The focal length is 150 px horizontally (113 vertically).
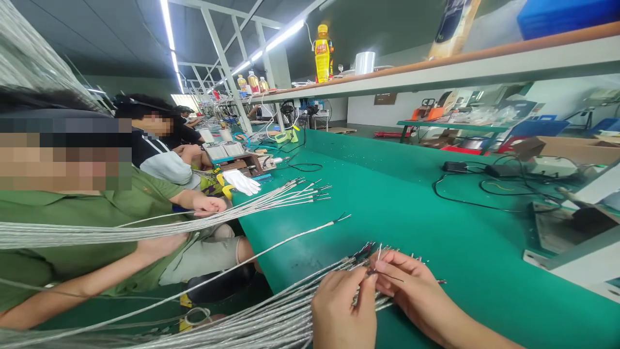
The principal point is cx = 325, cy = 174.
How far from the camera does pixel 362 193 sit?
52.8 cm

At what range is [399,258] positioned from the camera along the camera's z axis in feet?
0.779

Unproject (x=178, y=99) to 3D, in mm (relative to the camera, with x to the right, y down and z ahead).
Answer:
(-5677, -3851, 5882)

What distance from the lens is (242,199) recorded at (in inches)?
20.63

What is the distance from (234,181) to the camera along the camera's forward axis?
21.22 inches

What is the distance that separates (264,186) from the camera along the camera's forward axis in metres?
0.600

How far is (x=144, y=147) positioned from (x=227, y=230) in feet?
2.225

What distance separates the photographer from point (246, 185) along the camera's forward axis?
1.851ft

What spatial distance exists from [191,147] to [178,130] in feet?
0.676

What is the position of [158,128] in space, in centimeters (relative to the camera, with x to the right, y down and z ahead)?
(-88.7, -32.3, 80.6)

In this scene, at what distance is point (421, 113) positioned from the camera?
2.191 meters

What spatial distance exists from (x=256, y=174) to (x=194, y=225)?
32.0 centimetres

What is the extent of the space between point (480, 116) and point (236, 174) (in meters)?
2.806

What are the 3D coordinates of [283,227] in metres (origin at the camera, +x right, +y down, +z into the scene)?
(-0.111, 0.186, 0.402)

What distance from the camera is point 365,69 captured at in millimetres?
422

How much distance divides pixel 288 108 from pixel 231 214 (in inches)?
79.41

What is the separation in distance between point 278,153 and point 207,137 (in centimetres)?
51.0

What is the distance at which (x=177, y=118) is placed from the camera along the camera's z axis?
3.167 feet
